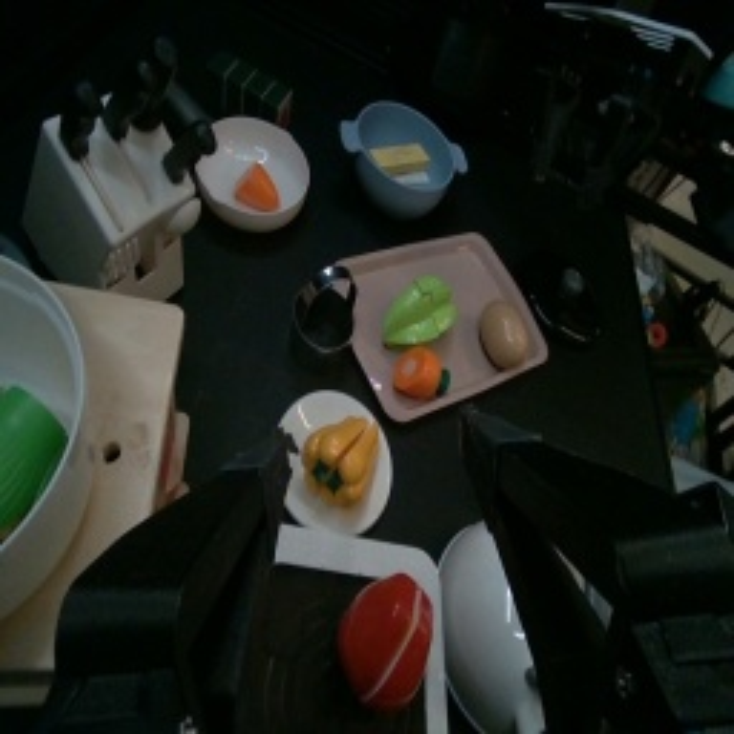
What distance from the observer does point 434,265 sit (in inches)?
19.31

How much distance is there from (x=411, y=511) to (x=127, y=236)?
252mm

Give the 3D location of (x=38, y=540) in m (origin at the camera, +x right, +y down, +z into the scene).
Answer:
(-0.120, 0.046, 0.162)

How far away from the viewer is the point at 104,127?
279mm

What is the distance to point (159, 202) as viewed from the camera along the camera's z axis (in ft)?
0.97

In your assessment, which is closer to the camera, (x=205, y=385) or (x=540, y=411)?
(x=205, y=385)

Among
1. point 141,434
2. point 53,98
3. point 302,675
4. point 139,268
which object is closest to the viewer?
point 141,434

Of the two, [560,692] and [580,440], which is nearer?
[560,692]

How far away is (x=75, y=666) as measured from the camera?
0.223ft

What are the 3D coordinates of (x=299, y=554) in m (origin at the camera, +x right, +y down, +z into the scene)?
(-0.046, 0.092, 0.299)

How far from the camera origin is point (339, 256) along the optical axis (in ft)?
1.50

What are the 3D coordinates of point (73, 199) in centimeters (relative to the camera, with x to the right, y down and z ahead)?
(-18.7, -8.2, 28.2)

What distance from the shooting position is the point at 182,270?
0.38 m

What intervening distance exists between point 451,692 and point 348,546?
0.334ft

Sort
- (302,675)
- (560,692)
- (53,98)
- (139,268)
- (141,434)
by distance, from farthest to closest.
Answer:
(53,98), (139,268), (302,675), (141,434), (560,692)

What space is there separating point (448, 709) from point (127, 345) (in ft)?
0.88

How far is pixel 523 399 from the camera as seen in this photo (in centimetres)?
44.6

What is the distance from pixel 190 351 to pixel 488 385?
0.27 meters

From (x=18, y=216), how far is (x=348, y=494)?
329mm

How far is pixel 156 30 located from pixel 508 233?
46.3cm

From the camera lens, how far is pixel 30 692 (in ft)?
0.64

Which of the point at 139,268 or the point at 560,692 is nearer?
the point at 560,692

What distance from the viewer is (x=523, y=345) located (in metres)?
0.44
